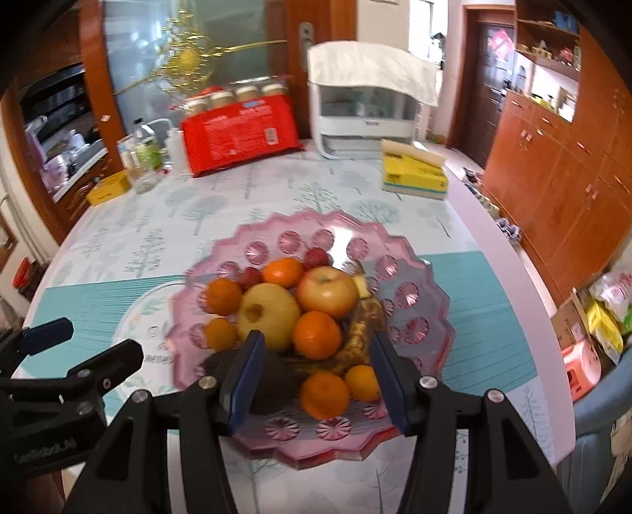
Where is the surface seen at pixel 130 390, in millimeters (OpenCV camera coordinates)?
(-239, 151, 212)

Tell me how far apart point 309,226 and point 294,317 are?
12.8 cm

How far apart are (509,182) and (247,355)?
2168 mm

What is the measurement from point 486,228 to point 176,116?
2.628 ft

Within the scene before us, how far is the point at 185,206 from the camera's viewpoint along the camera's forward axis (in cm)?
44.9

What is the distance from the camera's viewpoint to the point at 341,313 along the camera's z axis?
0.231 m

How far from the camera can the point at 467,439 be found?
17.4 centimetres

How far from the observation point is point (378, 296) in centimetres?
27.0

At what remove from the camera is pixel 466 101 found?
200.8cm

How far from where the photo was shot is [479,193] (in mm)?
1761

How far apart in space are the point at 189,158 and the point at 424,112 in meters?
3.065

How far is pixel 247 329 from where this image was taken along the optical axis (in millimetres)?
213

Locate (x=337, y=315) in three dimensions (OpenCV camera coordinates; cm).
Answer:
(2.1, 4.2, 23.2)

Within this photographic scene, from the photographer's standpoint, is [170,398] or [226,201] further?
[226,201]

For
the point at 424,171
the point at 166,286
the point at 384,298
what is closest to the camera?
the point at 384,298

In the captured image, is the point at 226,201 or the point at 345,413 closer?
the point at 345,413

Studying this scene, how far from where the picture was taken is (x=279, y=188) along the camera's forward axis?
0.468 m
